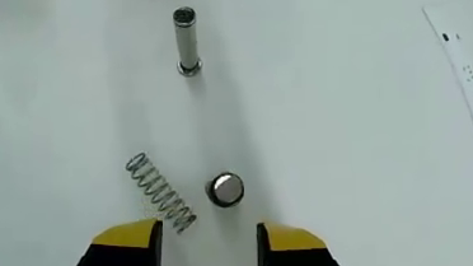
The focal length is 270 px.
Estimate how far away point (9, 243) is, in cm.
14.2
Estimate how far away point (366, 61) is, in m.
0.189
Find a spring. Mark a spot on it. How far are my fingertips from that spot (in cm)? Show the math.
Where the fingertips would meet: at (212, 231), depth ~ 12.5 cm
Spring: at (172, 206), depth ~ 15.5 cm
Ahead = object depth - fingertip depth = 15.5 - 12.5 = 3.0 cm
Right of the fingertips ~ -2.3 cm
Down from the fingertips ~ -0.2 cm
Total distance = sqrt(ahead**2 + right**2 + down**2) = sqrt(3.0**2 + (-2.3)**2 + (-0.2)**2) = 3.8 cm
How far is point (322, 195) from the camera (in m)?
0.158
